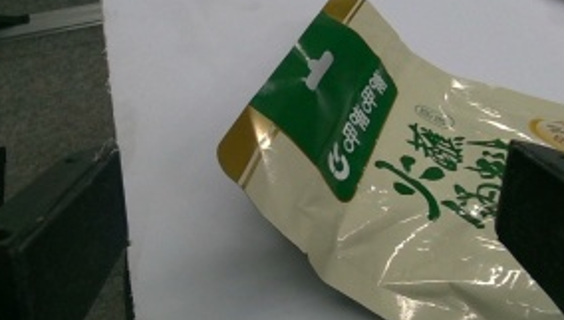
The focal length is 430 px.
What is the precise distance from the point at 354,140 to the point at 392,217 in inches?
1.27

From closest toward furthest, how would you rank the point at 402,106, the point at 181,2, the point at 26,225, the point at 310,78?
the point at 26,225, the point at 310,78, the point at 402,106, the point at 181,2

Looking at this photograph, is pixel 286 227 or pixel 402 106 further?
pixel 402 106

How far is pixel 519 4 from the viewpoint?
0.814 ft

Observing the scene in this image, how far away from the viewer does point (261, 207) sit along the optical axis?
130mm

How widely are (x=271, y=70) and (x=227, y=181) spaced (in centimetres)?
6.7

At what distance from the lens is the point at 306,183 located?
14.5 centimetres

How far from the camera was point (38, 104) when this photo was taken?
3.291 ft

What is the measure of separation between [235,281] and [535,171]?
9.9 cm

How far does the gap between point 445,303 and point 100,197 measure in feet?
0.39

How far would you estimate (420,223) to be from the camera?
165mm

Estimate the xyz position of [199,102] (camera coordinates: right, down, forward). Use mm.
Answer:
(-38, -27, 196)

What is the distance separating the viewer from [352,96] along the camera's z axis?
170mm

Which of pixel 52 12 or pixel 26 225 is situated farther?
pixel 52 12

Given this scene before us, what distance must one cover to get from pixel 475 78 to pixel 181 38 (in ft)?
0.49

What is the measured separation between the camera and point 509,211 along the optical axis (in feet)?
0.32

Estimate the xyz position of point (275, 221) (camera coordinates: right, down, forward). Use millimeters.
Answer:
(-2, 19, 133)

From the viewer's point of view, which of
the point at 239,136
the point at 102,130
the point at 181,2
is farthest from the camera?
the point at 102,130

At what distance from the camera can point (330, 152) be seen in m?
0.16

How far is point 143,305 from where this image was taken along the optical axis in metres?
0.14

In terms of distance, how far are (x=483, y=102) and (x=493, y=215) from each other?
0.202 feet

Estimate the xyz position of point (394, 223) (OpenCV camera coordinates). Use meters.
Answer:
(0.041, 0.023, 0.163)

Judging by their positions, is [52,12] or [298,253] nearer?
[298,253]
